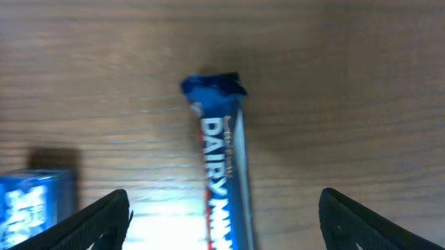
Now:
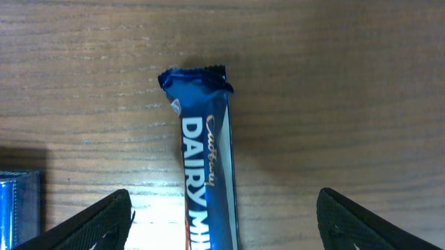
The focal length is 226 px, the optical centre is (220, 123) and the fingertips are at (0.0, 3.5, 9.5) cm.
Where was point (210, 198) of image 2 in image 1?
[229, 188]
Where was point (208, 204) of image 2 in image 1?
[227, 193]
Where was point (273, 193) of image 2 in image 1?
[283, 185]
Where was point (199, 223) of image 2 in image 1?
[219, 210]
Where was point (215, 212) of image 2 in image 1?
[233, 200]
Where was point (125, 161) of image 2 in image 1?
[149, 158]
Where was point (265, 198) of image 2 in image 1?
[276, 190]
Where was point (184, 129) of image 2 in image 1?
[204, 128]
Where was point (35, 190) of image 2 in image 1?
[69, 187]
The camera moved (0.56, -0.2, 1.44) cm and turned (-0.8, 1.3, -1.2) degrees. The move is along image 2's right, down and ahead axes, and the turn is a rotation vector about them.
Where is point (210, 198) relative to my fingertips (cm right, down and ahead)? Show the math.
In image 1: (229, 188)
Lens distortion: small
Without the rotation = (229, 188) rotated by (0.8, -1.3, 1.2) degrees = (223, 185)
Disparity in x = 223 - 210 = 13 px
Pixels from centre = 223 - 220 = 3 px
Depth = (focal length * move right - pixels from centre * move ahead) / disparity = (226 * 0.56 - 3 * 1.44) / 13 = (126.56 - 4.32) / 13 = 122.24 / 13 = 9.4 cm
Right of the camera = (x - centre x) * depth / focal length = (210 - 220) * 9.4 / 226 = -0.4 cm
Down from the camera = (y - centre y) * depth / focal length = (198 - 123) * 9.4 / 226 = 3.1 cm
Offset = (right, down, depth) - fingertips = (-0.4, 3.1, 9.4) - (0.0, 3.5, 9.5) = (-0.4, -0.4, -0.1) cm
Is that point where the fingertips would close? yes
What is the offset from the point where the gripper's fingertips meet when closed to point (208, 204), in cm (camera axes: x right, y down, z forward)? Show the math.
In image 1: (227, 193)
Lens distortion: small
Without the rotation = (227, 193) rotated by (0.8, -1.3, 1.2) degrees = (220, 190)
Disparity in y = 190 - 204 = -14 px
Pixels from centre = 190 - 123 = 67 px
Depth = (focal length * move down - pixels from centre * move ahead) / disparity = (226 * (-0.2) - 67 * 1.44) / (-14) = (-45.2 - 96.48) / (-14) = -141.68 / (-14) = 10.1 cm
Right of the camera = (x - centre x) * depth / focal length = (208 - 220) * 10.1 / 226 = -0.5 cm
Down from the camera = (y - centre y) * depth / focal length = (204 - 123) * 10.1 / 226 = 3.6 cm
Offset = (right, down, depth) - fingertips = (-0.5, 3.6, 10.1) - (0.0, 3.5, 9.5) = (-0.5, 0.1, 0.6) cm
Is that point where the fingertips would close? maybe
